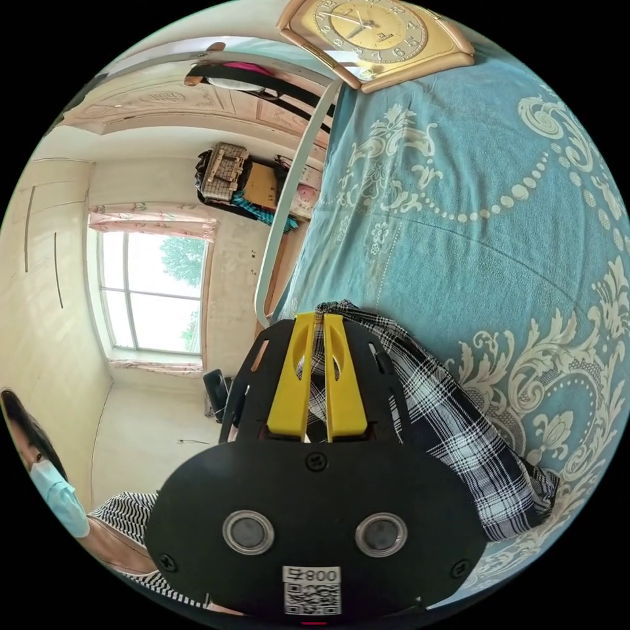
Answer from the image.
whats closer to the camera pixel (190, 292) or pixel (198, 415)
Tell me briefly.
Closer: pixel (190, 292)
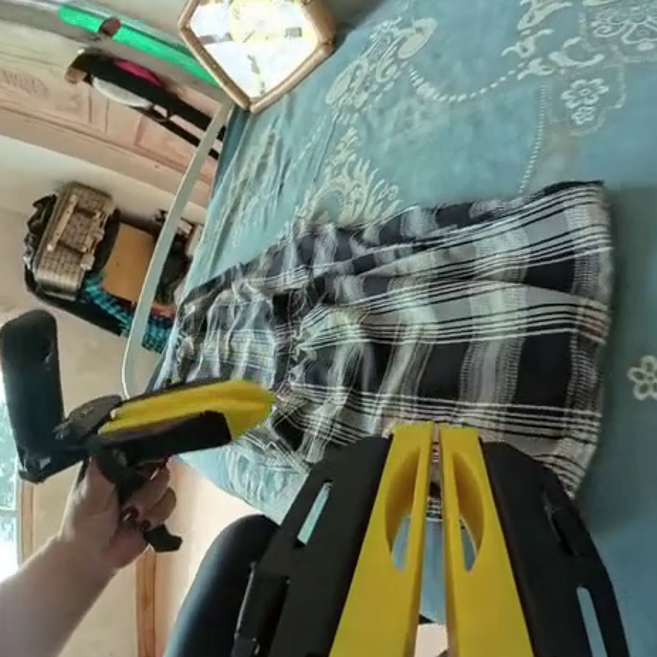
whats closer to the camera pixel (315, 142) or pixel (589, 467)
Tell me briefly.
Closer: pixel (589, 467)
